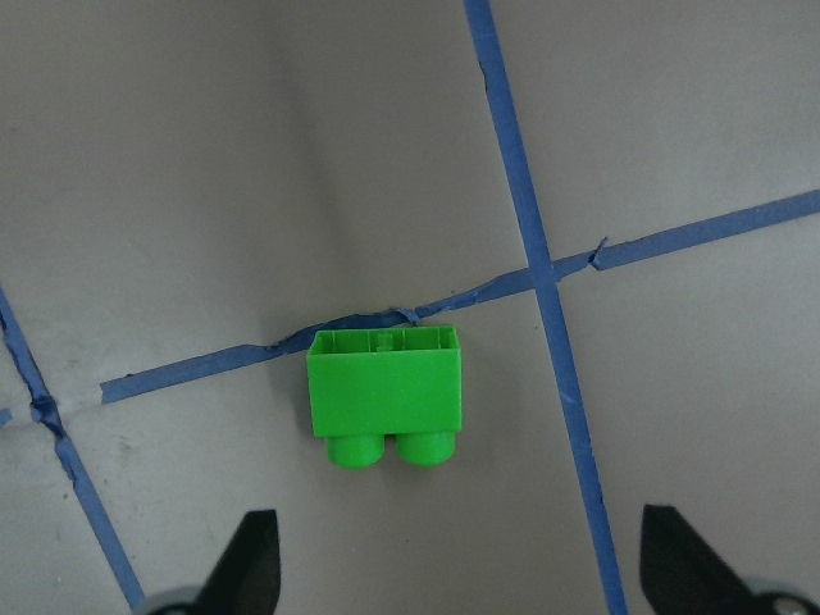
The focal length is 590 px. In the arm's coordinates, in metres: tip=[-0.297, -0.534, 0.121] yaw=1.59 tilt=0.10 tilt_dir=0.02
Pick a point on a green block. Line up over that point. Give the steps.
Green block: pixel (383, 397)
Going straight down, the gripper lands at: (442, 408)
Error right in the image ≈ -0.025 m
Error up in the image ≈ 0.004 m
Image right, in the arm's axes = (cos(yaw), sin(yaw)) = (cos(1.59), sin(1.59)) = (-0.019, 1.000)
Image up, in the arm's axes = (-sin(yaw), cos(yaw)) = (-1.000, -0.019)
Move = error right × image right + error up × image up = -0.025 × (-0.019, 1.000) + 0.004 × (-1.000, -0.019) = (-0.004, -0.025) m
Target = tip + move = (-0.297, -0.534) + (-0.004, -0.025) = (-0.301, -0.559) m
Distance to move = √((-0.004)² + (-0.025)²) = 0.025 m
Lined up already (within 0.02 m)? 0.025 ≥ 0.02, so no
